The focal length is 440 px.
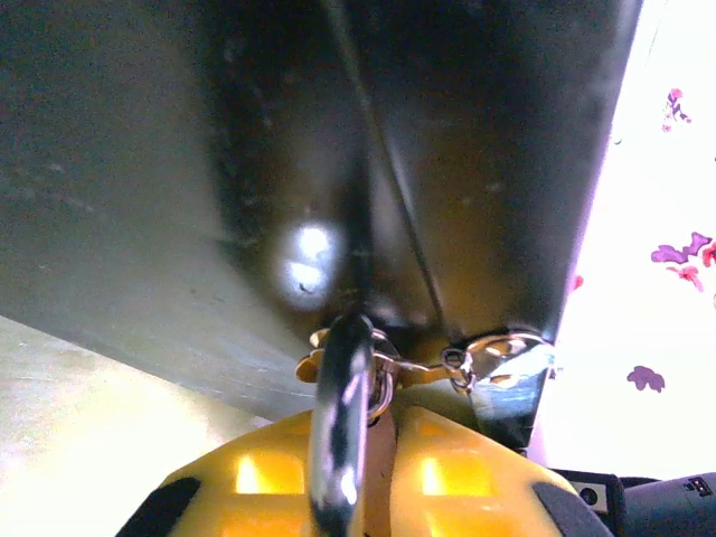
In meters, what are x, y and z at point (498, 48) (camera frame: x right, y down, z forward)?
(0.012, -0.018, 0.036)

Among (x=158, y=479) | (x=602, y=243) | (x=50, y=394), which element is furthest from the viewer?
(x=602, y=243)

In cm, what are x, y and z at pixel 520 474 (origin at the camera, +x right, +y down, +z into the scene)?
(2.5, 3.1, 6.6)

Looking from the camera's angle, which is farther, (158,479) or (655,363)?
(655,363)

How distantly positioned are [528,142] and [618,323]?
640mm

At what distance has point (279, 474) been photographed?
0.071m

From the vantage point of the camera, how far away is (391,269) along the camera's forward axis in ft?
0.203

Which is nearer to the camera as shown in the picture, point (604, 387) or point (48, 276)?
point (48, 276)

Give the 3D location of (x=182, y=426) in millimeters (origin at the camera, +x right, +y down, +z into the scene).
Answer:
(-53, 48, 131)

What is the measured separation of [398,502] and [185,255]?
4.8 centimetres

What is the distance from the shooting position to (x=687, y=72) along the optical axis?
63.5cm

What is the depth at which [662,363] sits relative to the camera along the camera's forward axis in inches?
21.98

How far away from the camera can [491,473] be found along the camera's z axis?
0.220 feet

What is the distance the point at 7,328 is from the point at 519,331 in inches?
3.79

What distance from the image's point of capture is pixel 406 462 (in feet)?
0.235

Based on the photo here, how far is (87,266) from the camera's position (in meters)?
0.070

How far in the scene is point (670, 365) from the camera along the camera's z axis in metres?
0.555

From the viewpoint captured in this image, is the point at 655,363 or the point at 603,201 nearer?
the point at 655,363

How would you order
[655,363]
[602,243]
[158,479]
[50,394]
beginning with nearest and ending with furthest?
[50,394], [158,479], [655,363], [602,243]

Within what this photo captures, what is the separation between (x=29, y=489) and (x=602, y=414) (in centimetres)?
62.7

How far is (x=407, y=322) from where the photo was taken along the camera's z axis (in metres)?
0.074

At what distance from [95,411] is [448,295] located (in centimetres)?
8.9

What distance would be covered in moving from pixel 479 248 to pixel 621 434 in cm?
62.6
